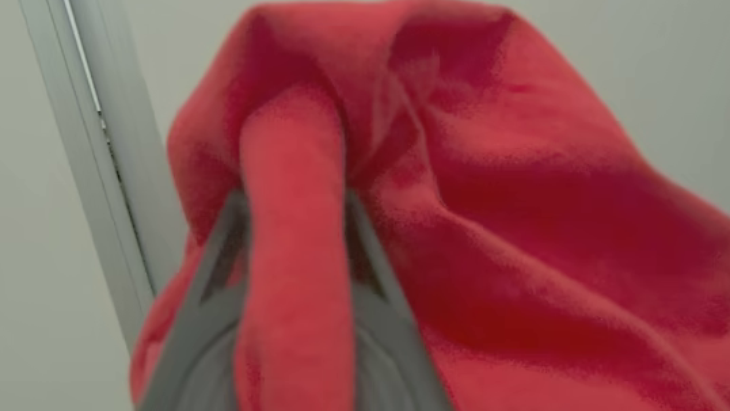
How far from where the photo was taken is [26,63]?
1.412 feet

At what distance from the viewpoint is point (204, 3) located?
0.495 m

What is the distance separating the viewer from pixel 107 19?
1.507ft

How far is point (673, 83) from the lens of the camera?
783 millimetres

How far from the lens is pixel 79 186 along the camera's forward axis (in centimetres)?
45.1

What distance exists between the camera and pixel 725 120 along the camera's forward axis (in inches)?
33.02

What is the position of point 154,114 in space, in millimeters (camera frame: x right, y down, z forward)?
(-155, -66, 477)

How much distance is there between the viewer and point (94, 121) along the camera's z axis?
0.457 m

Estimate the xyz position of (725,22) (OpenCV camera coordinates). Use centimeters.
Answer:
(44.5, -22.7, 84.3)

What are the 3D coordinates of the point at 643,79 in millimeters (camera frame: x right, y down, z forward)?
(306, -140, 752)

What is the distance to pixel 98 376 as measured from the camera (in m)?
0.459

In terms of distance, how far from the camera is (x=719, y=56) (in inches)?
32.81
